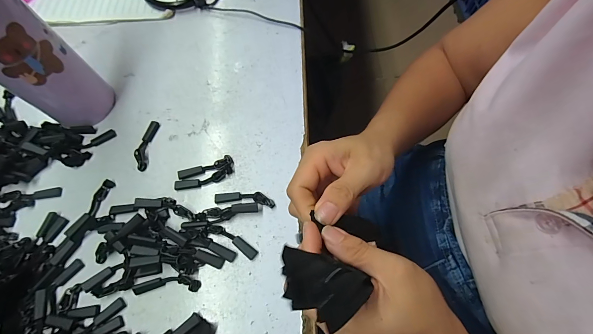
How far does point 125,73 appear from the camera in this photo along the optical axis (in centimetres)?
33.1

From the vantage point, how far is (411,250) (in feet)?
1.063

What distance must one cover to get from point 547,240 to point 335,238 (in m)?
0.132

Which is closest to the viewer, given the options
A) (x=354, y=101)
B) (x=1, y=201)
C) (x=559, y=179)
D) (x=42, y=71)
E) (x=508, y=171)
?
(x=559, y=179)

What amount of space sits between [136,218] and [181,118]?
11.5cm

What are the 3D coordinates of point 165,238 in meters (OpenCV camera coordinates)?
(-0.117, 0.064, 0.252)

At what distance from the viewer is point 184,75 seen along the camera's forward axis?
330 millimetres

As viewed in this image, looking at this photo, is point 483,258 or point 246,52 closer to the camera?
point 483,258

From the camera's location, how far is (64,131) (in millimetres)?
297

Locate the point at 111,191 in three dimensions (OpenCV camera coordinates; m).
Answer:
(-0.180, 0.024, 0.274)

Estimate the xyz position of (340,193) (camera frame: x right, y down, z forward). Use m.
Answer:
(0.032, 0.019, 0.203)

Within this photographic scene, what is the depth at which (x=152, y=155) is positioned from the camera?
29.0 cm

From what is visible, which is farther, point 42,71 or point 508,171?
point 42,71

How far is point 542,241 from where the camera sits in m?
0.179

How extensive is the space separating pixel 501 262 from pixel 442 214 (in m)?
0.111

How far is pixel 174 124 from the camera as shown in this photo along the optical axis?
0.992 feet

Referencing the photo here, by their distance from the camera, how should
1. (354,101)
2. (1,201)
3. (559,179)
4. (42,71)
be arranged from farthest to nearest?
(354,101) > (1,201) > (42,71) > (559,179)

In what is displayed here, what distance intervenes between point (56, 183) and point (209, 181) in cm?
15.3

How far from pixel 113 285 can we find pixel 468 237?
294 millimetres

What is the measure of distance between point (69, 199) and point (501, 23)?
16.90 inches

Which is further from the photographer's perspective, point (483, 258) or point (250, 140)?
point (250, 140)

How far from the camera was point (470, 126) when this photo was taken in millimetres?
226

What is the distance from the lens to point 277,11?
35.5 centimetres
